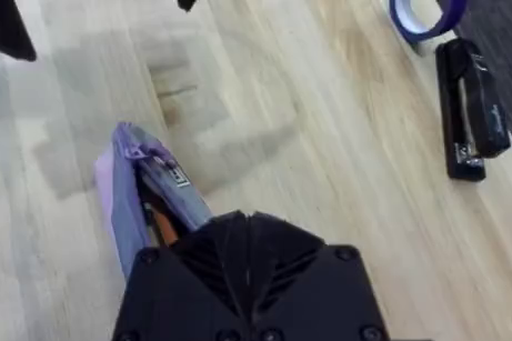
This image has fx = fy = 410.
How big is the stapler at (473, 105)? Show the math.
True span ~ 17.3 cm
Edges: (467, 40), (480, 180)
Apparent span = sqrt((480 - 467)**2 + (180 - 40)**2) = 141 px
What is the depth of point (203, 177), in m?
0.407
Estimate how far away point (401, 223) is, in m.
0.432
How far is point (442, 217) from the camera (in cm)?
44.4
